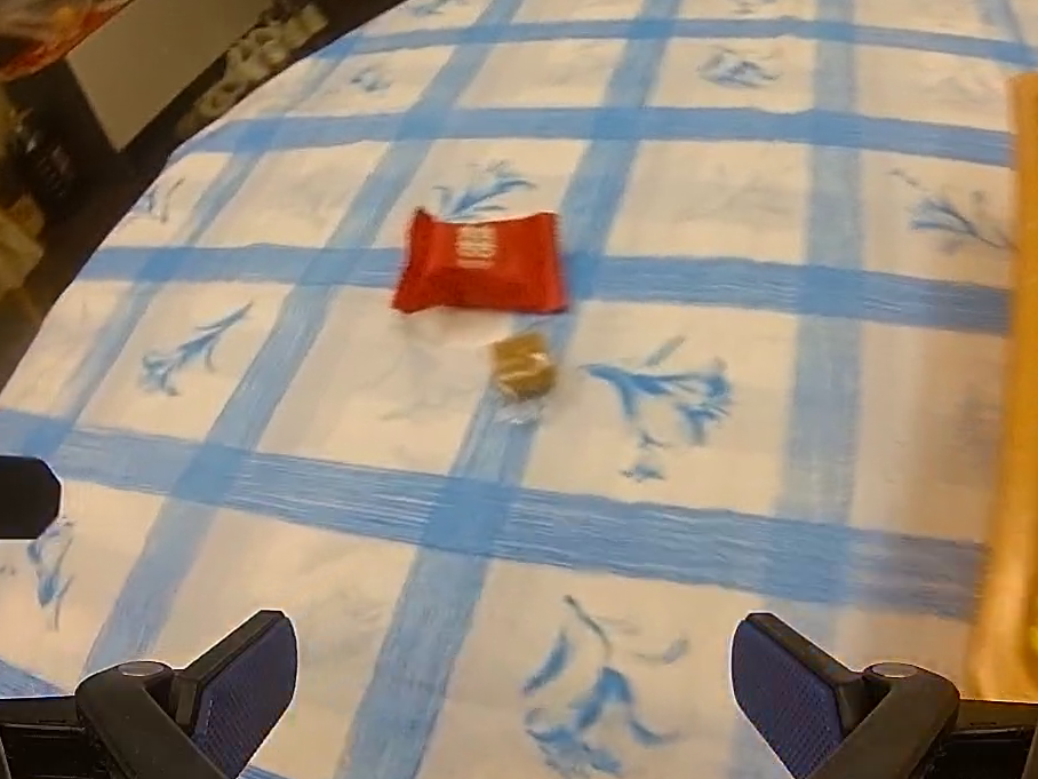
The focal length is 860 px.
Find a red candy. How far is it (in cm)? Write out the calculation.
Position in the image: (501, 261)
Opposite edges: (406, 260), (559, 262)
Apparent span = sqrt((559 - 406)^2 + (262 - 260)^2) = 153 px
Real span: about 6.3 cm
Distance from the camera = focal length * real span / apparent span = 860 * 6.3 / 153 = 35.4 cm
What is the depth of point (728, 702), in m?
0.23
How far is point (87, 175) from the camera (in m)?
2.06
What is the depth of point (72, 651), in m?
0.29
